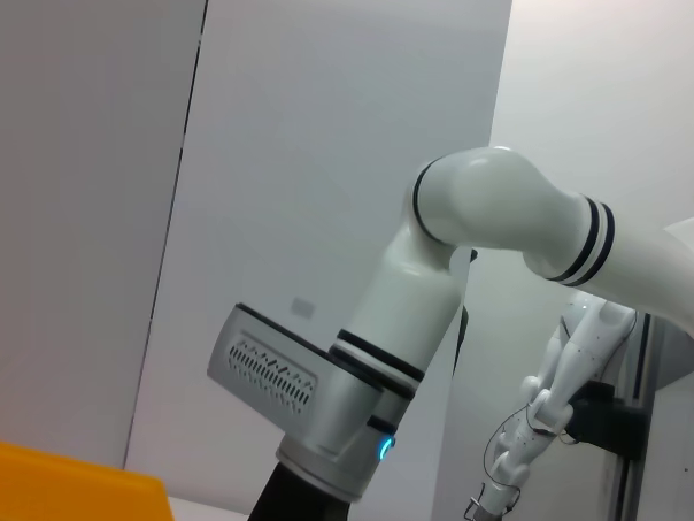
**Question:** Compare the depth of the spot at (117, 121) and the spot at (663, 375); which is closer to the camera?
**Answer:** The spot at (117, 121)

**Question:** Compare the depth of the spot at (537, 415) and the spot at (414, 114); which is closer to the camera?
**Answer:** The spot at (414, 114)

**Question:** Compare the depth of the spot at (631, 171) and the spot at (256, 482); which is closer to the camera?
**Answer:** The spot at (256, 482)

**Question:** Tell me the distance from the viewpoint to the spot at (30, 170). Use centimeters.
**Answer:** Roughly 64.1 centimeters

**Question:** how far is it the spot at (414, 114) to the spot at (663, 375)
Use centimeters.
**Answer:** Roughly 135.5 centimeters

